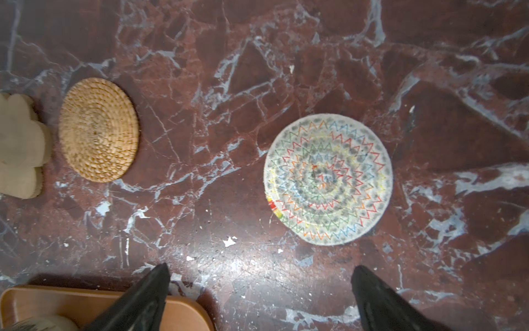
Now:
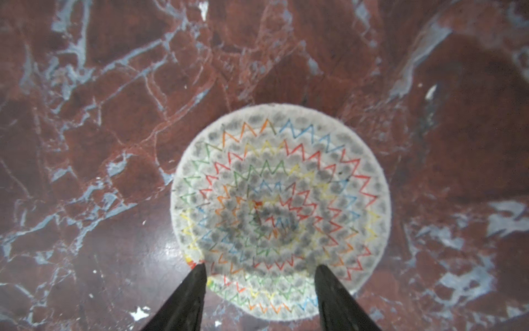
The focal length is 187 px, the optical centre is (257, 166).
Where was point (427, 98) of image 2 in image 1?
[410, 112]
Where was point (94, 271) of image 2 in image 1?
[206, 210]
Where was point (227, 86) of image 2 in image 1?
[300, 104]
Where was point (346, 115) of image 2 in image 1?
[365, 120]
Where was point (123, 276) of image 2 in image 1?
[224, 214]
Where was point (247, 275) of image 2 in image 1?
[304, 212]
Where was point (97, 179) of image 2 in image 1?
[221, 152]
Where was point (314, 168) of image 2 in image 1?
[347, 147]
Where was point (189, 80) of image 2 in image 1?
[280, 101]
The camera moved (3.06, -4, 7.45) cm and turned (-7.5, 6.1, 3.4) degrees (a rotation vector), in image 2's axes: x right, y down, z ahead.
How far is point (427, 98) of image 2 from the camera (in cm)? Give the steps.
Same point in image 1: (410, 112)
Lens distortion: small
Corrected for the turn = (410, 112) rotated by (7.5, -6.1, -3.4) degrees = (382, 81)
Parallax in x = 382 - 427 = -45 px
Pixels from centre = 382 - 257 = 125 px
Depth = (focal length × move right - pixels from centre × move ahead) / parallax = (187 × 3.06 - 125 × 7.45) / (-45) = (572.22 - 931.25) / (-45) = -359.03 / (-45) = 8.0 cm
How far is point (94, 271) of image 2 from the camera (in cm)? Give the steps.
Same point in image 1: (206, 210)
Lens distortion: small, but non-square pixels can throw off triangulation
Estimated depth ≈ 11.6 cm
